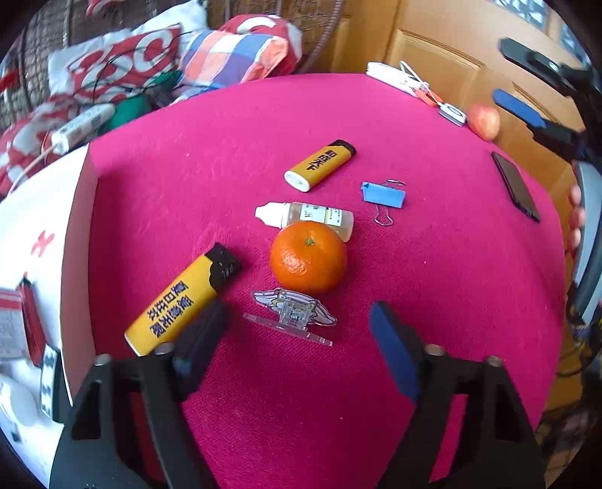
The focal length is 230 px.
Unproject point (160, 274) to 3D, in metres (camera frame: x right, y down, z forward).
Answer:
(-0.085, 0.018, 0.125)

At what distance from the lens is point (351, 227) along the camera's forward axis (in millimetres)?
144

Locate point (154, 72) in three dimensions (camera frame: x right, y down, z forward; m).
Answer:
(-0.410, -0.497, 0.425)

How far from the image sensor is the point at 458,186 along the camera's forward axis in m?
0.221

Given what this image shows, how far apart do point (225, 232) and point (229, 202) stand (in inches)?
1.08

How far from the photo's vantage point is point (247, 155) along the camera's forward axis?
0.199 metres

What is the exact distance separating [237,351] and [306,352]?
0.036 meters

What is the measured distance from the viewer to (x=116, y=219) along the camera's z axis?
144 millimetres

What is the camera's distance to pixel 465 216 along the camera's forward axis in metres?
0.192

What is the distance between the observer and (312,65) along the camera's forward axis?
1.260 ft

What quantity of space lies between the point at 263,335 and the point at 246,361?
0.055ft

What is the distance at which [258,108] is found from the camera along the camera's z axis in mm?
262

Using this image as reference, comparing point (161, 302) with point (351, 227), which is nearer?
point (161, 302)

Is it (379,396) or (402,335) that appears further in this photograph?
(379,396)

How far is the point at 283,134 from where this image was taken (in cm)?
22.6

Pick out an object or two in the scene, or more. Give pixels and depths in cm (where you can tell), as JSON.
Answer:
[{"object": "black phone", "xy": [516, 186]}, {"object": "small dropper bottle", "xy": [309, 217]}, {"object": "clear plastic clip", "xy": [292, 314]}, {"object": "tangerine", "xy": [309, 256], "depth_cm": 11.3}, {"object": "apple", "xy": [484, 120]}, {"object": "white tray", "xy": [72, 211]}]

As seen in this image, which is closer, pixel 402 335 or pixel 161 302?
pixel 402 335

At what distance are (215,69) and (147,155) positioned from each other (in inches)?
12.24
